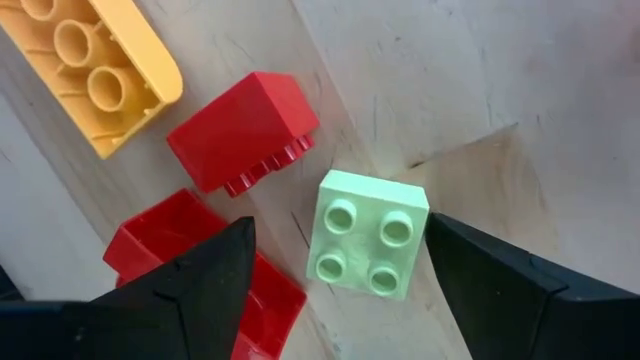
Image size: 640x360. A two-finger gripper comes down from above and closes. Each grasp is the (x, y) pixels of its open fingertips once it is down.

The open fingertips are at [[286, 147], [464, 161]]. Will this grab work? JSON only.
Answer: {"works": false, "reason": "slips"}

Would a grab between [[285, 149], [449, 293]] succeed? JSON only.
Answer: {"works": false, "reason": "blocked"}

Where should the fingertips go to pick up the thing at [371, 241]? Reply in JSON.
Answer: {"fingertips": [[288, 208], [446, 243]]}

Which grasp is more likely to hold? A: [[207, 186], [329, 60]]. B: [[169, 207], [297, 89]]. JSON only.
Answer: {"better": "A", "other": "blocked"}

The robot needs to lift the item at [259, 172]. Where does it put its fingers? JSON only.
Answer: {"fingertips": [[225, 70], [302, 195]]}

